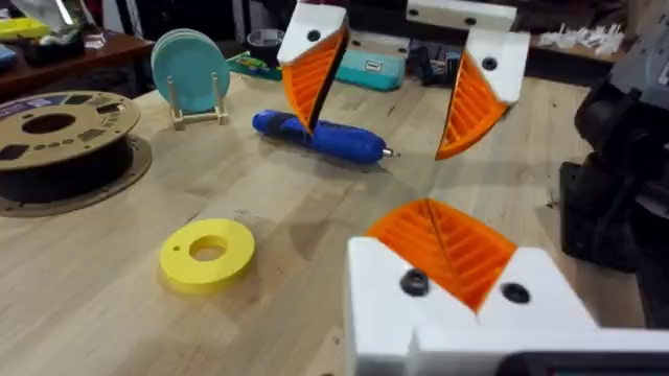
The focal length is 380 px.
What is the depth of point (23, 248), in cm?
38.2
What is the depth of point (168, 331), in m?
0.31
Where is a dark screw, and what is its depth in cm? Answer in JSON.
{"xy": [412, 288], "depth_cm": 10.8}
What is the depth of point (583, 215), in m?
0.44
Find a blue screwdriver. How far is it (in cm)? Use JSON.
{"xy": [349, 142], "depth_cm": 51.3}
